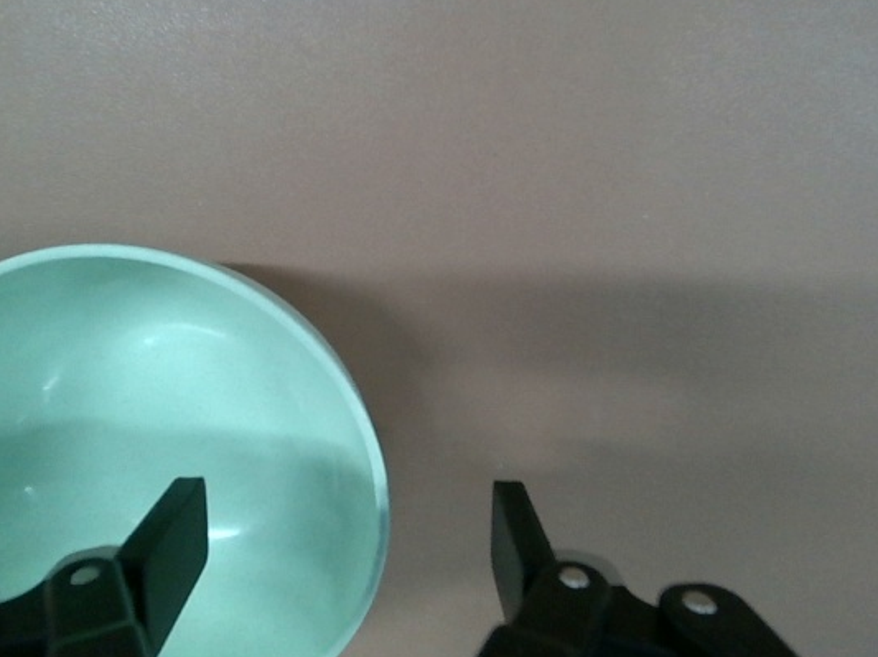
Along the gripper's pointing direction, how far is the fingertip plane from the green bowl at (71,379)? 1.7 in
Relative to the gripper, how far over to the left or right is the green bowl? 3.6 in left
Along the gripper frame's vertical axis, how far is the green bowl from where the gripper points? 0.8 in up
